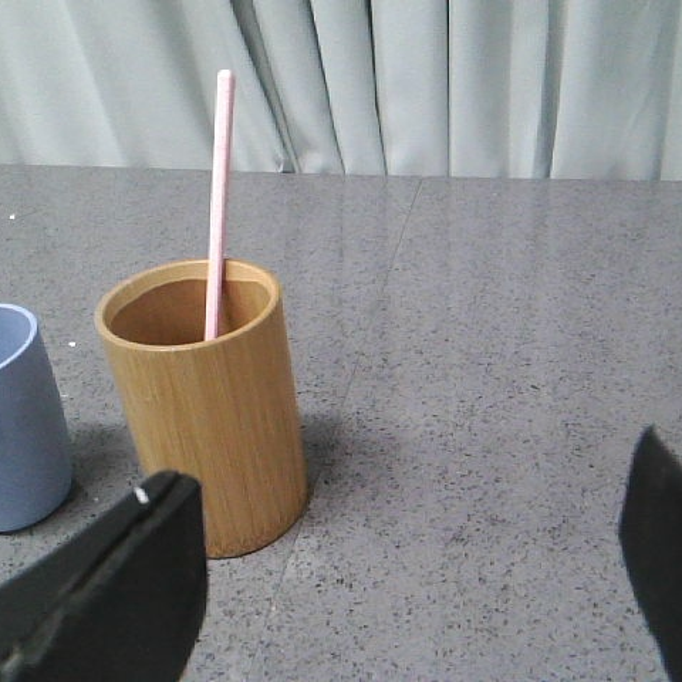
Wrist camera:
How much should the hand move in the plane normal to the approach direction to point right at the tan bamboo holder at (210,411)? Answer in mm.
left: 85 and down: 73
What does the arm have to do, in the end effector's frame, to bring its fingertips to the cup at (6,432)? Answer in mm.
left: 191, down: 97 and forward: 200
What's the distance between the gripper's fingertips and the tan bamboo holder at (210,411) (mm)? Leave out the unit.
209
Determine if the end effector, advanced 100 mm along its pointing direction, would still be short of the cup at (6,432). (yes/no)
yes
